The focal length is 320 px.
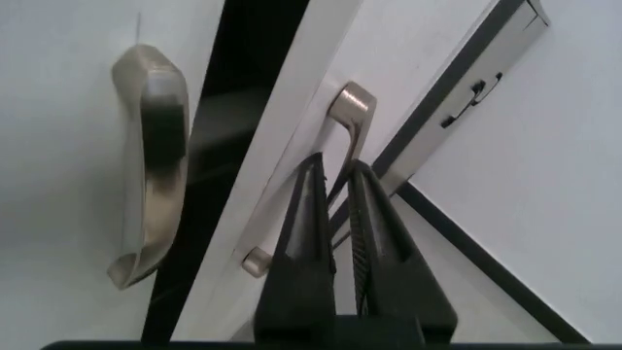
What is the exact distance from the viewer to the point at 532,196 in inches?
36.75

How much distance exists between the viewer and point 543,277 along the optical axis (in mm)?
1049

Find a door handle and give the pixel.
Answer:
(352, 107)

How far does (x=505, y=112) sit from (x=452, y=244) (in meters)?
0.497

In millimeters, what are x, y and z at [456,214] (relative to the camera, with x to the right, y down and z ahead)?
(516, 130, 1105)

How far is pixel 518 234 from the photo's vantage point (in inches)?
41.72

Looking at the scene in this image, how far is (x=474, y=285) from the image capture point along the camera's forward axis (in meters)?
1.125

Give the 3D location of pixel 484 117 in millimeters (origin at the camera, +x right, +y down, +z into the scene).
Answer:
(539, -183, 968)

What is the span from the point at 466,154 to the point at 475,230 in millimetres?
322

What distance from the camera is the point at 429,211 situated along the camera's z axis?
3.839 ft

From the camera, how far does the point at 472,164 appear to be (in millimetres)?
1001

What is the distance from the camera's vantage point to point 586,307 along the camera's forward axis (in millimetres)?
994

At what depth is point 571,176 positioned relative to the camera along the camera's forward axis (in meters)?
0.864

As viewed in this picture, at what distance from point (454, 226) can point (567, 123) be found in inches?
18.07
